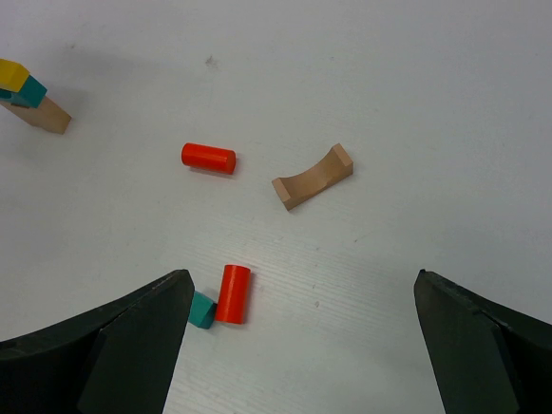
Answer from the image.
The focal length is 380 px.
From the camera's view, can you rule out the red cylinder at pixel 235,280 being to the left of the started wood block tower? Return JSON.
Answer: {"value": "yes"}
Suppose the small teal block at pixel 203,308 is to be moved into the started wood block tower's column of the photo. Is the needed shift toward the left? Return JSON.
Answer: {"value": "yes"}
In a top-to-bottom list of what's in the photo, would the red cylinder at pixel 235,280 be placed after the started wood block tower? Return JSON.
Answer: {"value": "yes"}
